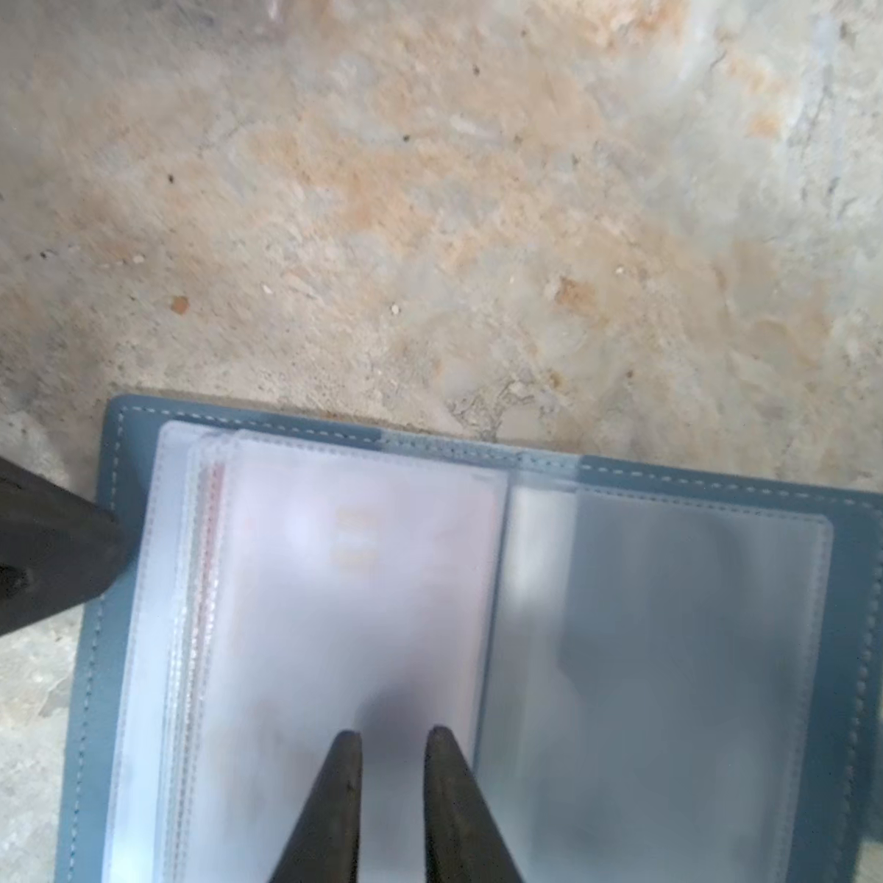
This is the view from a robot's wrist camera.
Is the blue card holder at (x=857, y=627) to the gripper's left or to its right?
right
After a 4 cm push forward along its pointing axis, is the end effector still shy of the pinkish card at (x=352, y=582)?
No
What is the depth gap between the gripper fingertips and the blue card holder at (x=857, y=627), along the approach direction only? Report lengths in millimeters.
25
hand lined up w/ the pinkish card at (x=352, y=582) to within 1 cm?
No
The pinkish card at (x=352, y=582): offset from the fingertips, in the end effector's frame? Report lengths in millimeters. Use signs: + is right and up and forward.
(-5, 24, 19)
